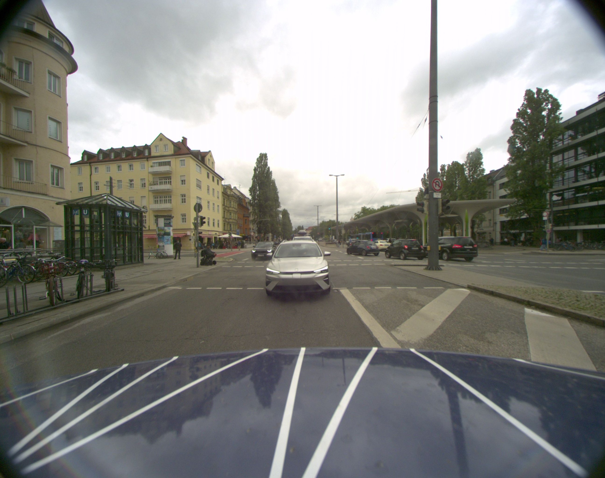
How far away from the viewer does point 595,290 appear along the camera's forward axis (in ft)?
21.0

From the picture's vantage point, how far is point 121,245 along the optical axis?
13.1 m

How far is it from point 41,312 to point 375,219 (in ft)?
166

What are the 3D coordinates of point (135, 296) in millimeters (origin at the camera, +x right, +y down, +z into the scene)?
(-5137, 1691, 6499)

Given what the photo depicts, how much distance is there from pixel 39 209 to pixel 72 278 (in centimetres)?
1777

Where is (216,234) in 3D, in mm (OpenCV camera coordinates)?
(-19746, -1511, 48397)

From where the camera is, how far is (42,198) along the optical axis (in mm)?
16203

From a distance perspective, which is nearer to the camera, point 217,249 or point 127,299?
point 127,299

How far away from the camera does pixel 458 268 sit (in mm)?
10884

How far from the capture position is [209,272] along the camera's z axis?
1184 centimetres

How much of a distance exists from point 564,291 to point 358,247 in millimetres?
14278

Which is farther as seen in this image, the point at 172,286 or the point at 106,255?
the point at 106,255

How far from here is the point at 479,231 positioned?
61.0 m

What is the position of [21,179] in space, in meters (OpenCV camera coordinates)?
(-21.12, -4.65, 15.91)

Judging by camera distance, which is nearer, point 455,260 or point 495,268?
point 495,268

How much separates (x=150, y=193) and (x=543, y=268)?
2073 inches

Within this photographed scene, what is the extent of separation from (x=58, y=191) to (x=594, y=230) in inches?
2876

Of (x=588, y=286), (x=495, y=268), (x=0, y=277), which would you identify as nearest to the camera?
(x=588, y=286)

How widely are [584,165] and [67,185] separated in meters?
69.6

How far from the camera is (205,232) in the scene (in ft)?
147

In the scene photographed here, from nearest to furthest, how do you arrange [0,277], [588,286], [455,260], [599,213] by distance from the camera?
[588,286] < [0,277] < [455,260] < [599,213]

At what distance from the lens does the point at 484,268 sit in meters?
11.4

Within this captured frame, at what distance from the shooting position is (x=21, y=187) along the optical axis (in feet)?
51.3
